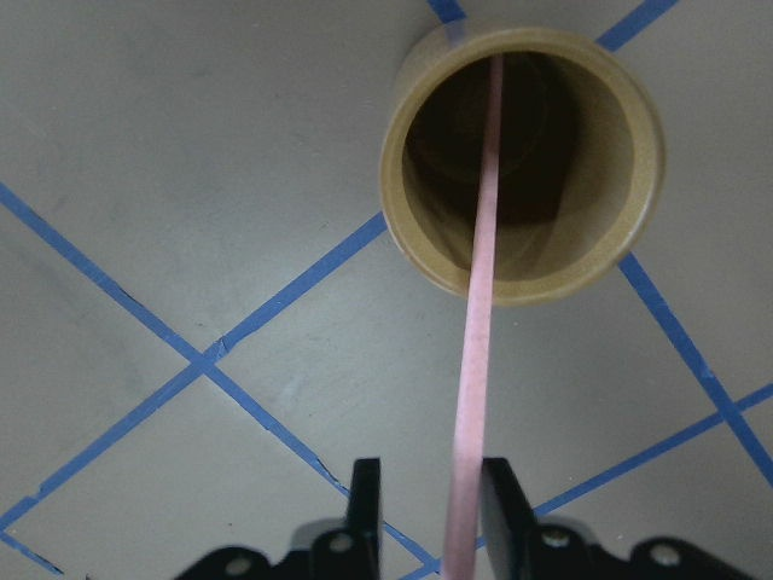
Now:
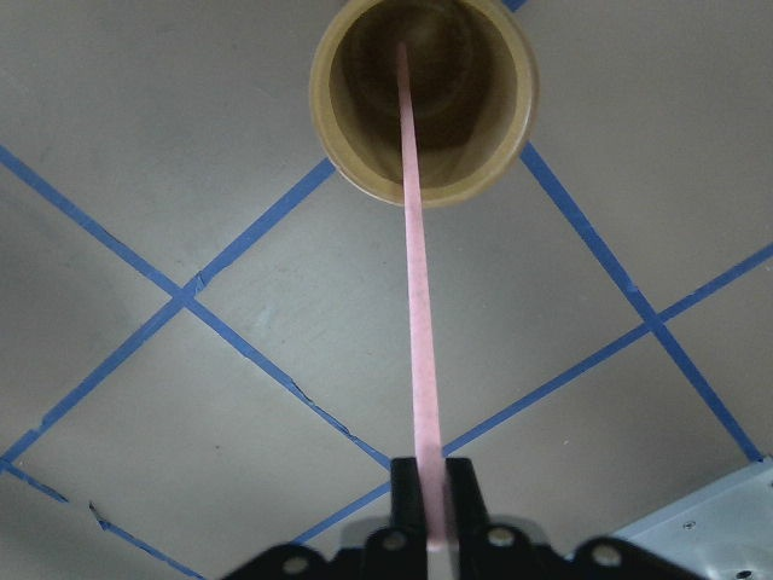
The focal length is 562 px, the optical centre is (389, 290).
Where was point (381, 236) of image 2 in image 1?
[427, 306]
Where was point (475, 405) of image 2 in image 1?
hidden
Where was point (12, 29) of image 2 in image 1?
[32, 69]
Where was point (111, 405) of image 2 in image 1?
[116, 475]
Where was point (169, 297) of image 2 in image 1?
[187, 363]
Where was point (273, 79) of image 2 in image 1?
[318, 132]
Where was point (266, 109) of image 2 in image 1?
[308, 164]
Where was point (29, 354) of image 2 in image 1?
[30, 417]
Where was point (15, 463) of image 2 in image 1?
[7, 530]
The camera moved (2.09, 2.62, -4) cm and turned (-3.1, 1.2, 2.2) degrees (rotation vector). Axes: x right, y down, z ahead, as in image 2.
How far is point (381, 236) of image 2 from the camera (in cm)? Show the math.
Match in image 1: (427, 306)
Lens distortion: small
With the camera's turn undone = (427, 306) rotated by (3.1, -1.2, -2.2) degrees = (415, 274)
Disparity in y = 274 - 236 = 38 px
Pixels from centre = 274 - 290 = -16 px
Depth = (focal length × move down - pixels from centre × move ahead) / disparity = (562 × 2.62 - (-16) × (-4)) / 38 = (1472.44 - 64) / 38 = 1408.44 / 38 = 37.1 cm
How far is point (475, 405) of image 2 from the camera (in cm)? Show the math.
Match in image 1: hidden, so can't triangulate
Depth by eye ≈ 44.1 cm
